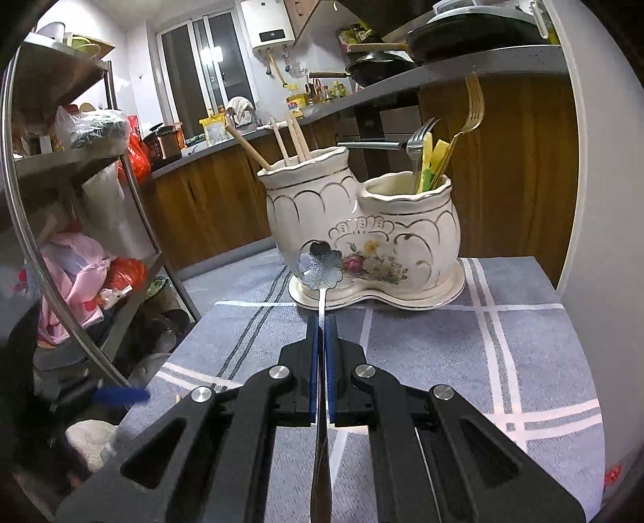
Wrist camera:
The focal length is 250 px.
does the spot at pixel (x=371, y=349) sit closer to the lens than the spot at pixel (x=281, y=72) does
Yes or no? yes
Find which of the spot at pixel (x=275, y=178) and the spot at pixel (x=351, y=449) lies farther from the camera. the spot at pixel (x=275, y=178)
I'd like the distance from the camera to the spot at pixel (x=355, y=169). 41.0 inches
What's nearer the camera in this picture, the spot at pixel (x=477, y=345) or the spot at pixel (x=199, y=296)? the spot at pixel (x=477, y=345)
